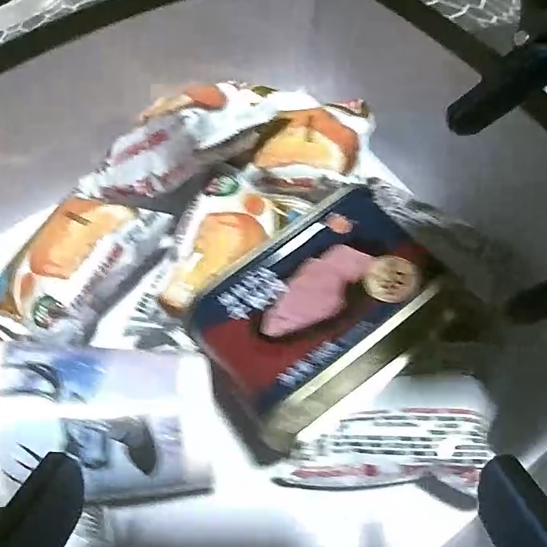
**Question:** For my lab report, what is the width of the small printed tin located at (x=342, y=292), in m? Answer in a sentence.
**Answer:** The width of the small printed tin located at (x=342, y=292) is 0.084 m.

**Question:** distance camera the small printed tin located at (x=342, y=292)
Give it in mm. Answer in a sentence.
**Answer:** From where the picture was taken, the small printed tin located at (x=342, y=292) is about 170 mm away.

